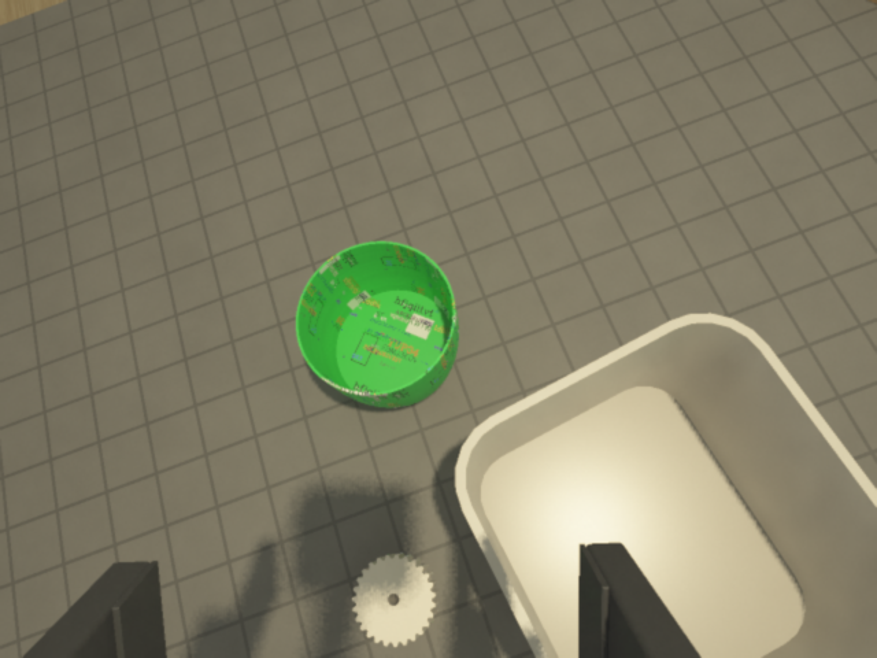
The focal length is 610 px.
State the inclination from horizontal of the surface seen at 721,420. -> 90°
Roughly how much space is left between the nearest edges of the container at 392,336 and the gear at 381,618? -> 7.8 cm
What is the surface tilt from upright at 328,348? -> 8°
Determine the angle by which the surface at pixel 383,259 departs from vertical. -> 2°
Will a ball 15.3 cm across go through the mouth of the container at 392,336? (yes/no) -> no
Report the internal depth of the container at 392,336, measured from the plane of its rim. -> 5.7 cm
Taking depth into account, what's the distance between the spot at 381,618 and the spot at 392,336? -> 15.6 cm
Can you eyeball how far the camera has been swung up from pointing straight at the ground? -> 19°
